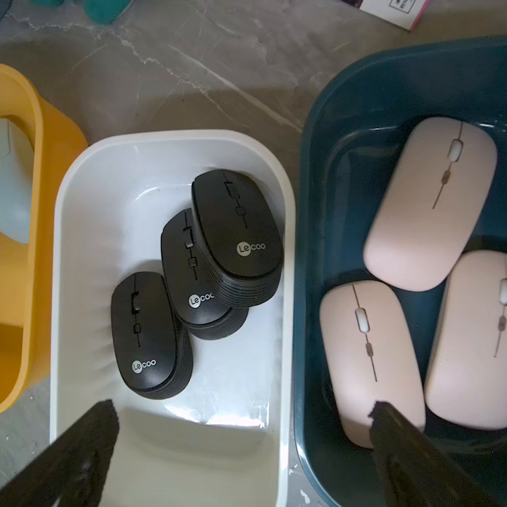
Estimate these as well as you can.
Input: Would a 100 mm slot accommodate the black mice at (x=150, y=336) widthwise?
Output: yes
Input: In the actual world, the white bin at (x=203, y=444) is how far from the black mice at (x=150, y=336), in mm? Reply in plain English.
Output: Somewhere around 102 mm.
